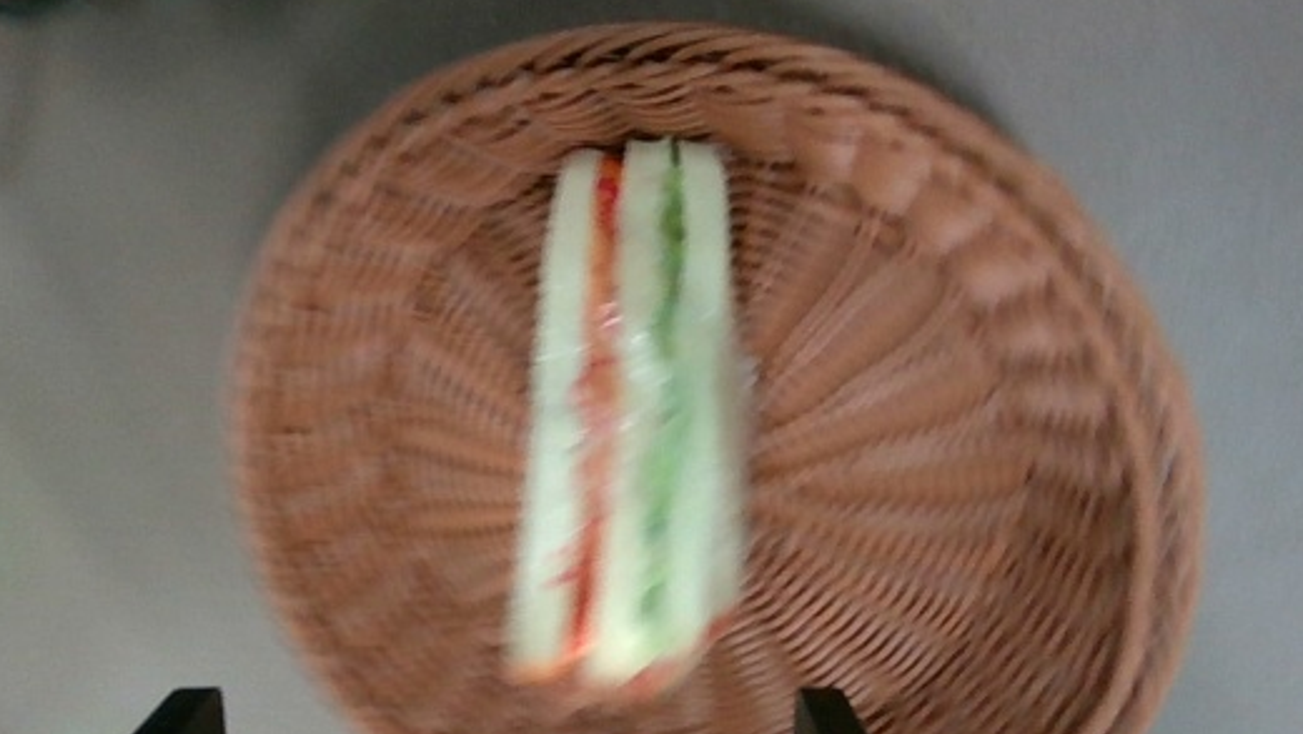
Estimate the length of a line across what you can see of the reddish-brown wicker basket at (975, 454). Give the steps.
Real size ≈ 27.9 cm
Edges: (269, 587), (1157, 328)
Size in pixels = √((1157 - 269)² + (587 - 328)²) = 925 px
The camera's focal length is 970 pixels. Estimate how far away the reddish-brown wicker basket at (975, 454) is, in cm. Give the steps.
Distance from the camera = focal length × real size / size in pixels = 970 × 27.9 / 925 = 29.3 cm
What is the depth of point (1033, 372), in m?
0.273
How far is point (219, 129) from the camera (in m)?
0.338
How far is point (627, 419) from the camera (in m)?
0.239
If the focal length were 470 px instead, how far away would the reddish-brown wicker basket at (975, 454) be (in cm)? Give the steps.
Distance from the camera = focal length × real size / size in pixels = 470 × 27.9 / 925 = 14.2 cm
